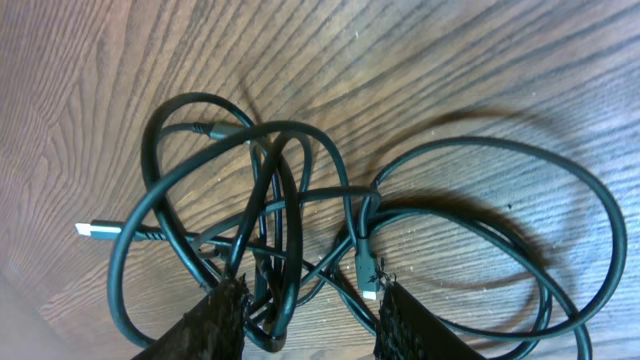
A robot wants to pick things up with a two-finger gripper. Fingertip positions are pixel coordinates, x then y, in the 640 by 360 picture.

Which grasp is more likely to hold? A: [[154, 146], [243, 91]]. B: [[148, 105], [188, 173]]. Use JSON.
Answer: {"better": "A", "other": "misses"}

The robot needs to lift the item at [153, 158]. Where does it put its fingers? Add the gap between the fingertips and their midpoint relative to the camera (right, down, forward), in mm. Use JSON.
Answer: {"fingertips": [[155, 76], [209, 170]], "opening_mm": 39, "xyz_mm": [-51, -20, 123]}

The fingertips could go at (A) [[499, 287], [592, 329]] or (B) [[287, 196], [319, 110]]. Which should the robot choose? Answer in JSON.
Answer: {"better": "A", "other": "off_balance"}

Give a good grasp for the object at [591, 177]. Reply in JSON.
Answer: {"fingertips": [[319, 228], [403, 251]]}

